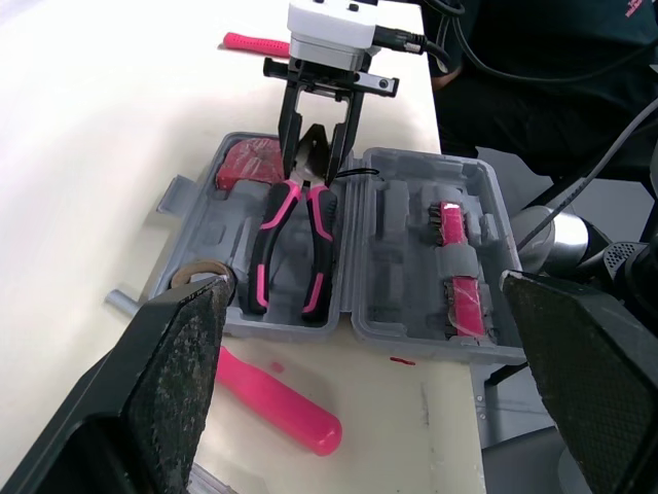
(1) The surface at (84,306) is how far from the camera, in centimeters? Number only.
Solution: 25
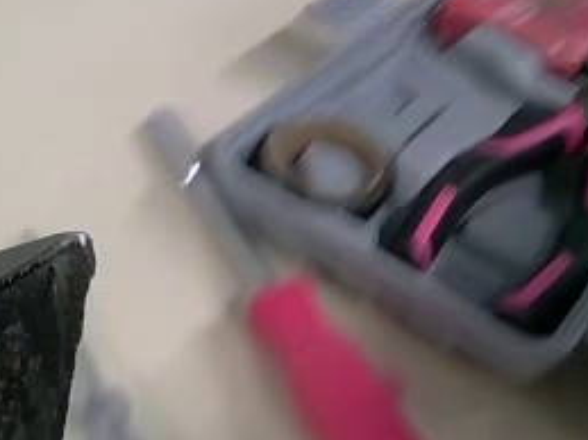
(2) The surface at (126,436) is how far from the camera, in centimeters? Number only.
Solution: 21
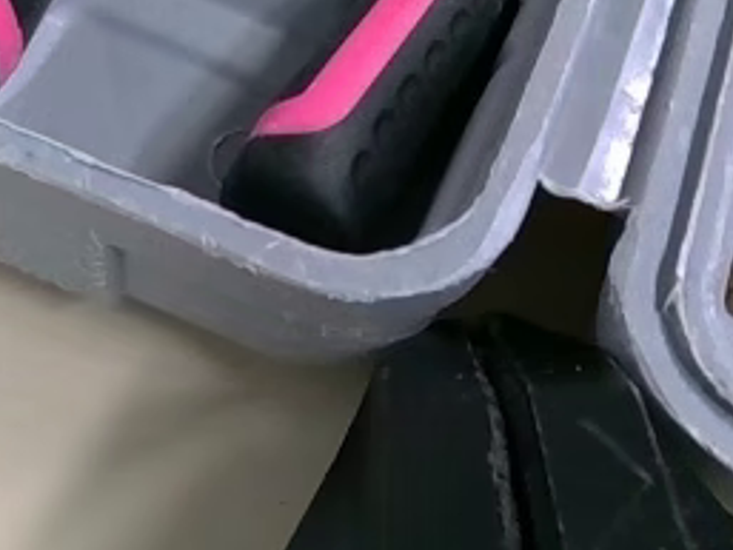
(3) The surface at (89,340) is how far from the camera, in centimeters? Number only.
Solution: 10
